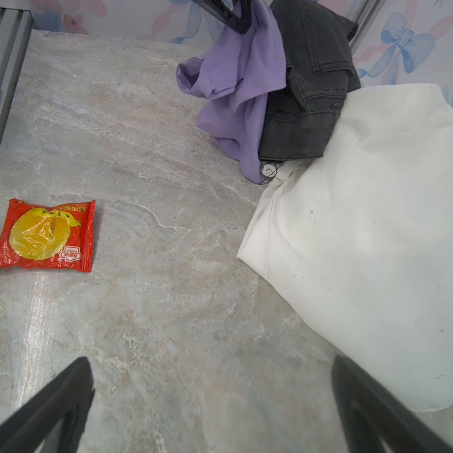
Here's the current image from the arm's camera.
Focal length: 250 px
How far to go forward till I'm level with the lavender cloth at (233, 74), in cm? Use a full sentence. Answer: The remaining forward travel before the fingers are even with the lavender cloth at (233, 74) is 26.6cm.
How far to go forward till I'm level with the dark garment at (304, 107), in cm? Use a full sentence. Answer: The remaining forward travel before the fingers are even with the dark garment at (304, 107) is 28.9cm.
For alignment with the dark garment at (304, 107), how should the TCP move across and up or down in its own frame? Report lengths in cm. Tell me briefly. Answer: Go 11.9cm right and 6.8cm up.
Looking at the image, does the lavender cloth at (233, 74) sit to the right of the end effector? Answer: Yes.
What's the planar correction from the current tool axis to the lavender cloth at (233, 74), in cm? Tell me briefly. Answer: You'd move 2.5cm right and 10.1cm up.
